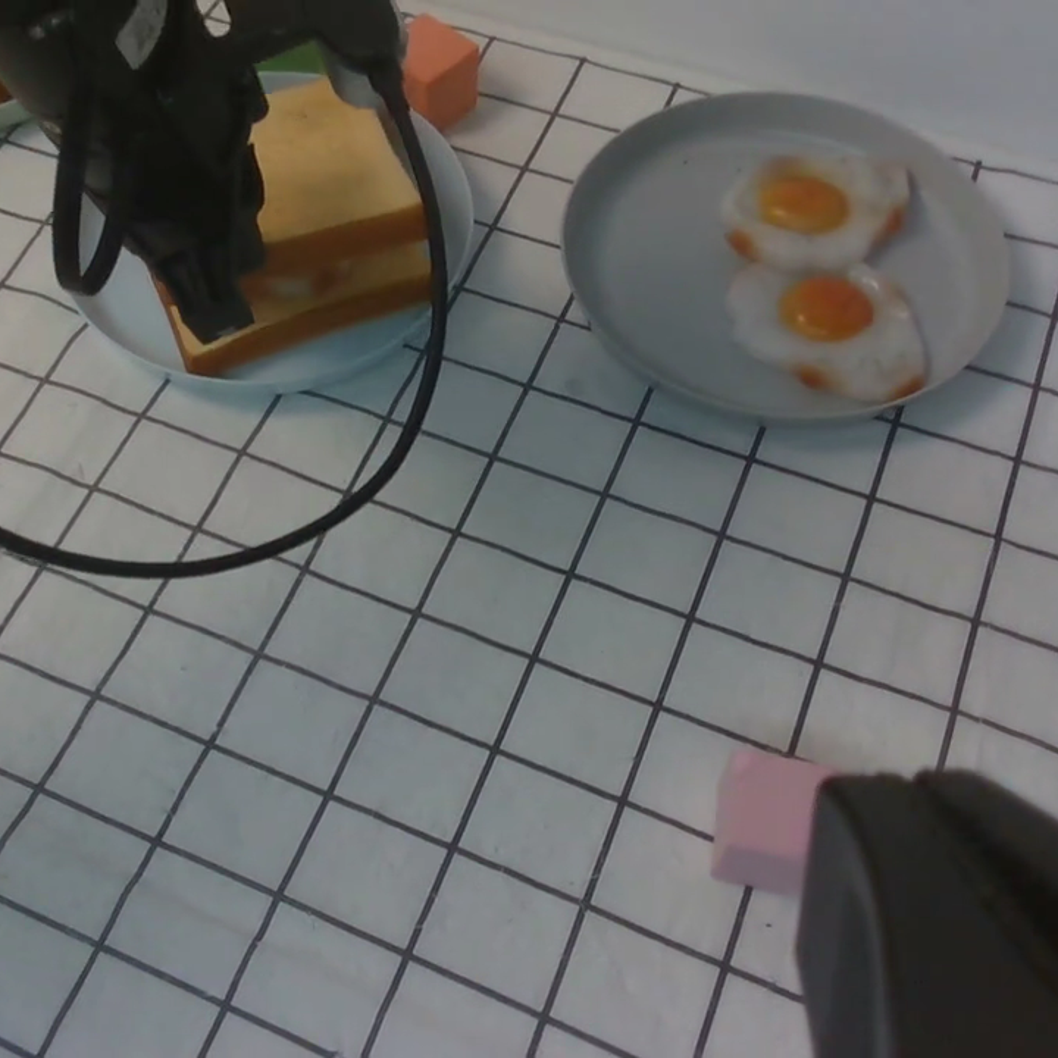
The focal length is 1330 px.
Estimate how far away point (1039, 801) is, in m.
0.462
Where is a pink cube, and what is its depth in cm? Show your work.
Location: (770, 783)
Opposite edges: (749, 885), (781, 757)
Size in pixels = √((781 - 749)² + (885 - 757)²) = 132 px
Real size ≈ 4.4 cm
Depth = focal length · real size / size in pixels = 1330 · 4.4 / 132 = 44.3 cm
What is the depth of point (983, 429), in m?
0.543
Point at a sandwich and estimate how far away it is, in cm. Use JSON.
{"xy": [346, 274], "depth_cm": 56.5}
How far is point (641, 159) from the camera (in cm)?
61.6
